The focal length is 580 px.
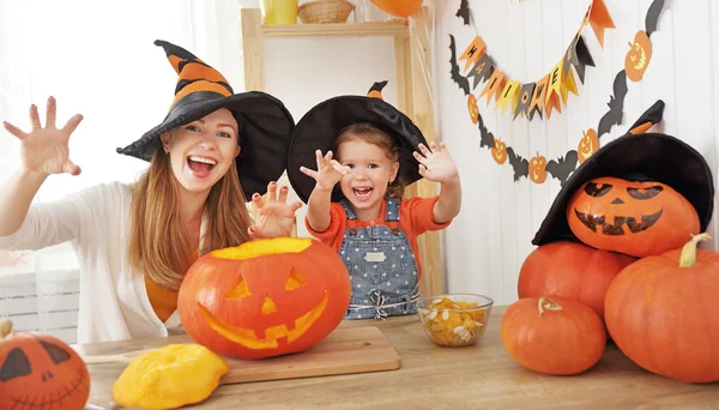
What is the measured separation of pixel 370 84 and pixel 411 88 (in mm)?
181

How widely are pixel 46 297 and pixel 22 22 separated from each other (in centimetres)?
103

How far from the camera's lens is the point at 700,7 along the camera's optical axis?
36.9 inches

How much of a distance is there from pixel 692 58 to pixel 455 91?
118 cm

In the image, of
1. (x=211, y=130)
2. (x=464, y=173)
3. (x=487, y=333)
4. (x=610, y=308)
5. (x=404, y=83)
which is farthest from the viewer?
(x=404, y=83)

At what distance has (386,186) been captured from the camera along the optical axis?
5.18 feet

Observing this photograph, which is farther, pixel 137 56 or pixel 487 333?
pixel 137 56

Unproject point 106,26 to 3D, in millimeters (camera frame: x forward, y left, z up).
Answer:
(2303, 1000, 702)

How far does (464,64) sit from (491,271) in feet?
2.32

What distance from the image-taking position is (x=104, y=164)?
7.55 feet

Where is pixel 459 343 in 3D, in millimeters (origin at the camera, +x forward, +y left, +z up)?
(990, -170, -235)

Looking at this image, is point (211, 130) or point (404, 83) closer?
point (211, 130)

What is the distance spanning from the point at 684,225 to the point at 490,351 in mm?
355

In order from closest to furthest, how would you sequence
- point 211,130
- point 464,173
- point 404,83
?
point 211,130 < point 464,173 < point 404,83

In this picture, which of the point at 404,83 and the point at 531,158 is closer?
the point at 531,158

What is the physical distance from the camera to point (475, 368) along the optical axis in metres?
0.88

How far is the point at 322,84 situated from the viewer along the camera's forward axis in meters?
2.53

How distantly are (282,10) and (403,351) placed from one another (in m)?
1.62

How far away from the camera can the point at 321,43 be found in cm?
252

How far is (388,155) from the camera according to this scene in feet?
5.13

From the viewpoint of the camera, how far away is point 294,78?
251 centimetres

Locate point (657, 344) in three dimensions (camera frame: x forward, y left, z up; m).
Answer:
(0.77, -0.39, -0.18)

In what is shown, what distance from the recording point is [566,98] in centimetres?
134
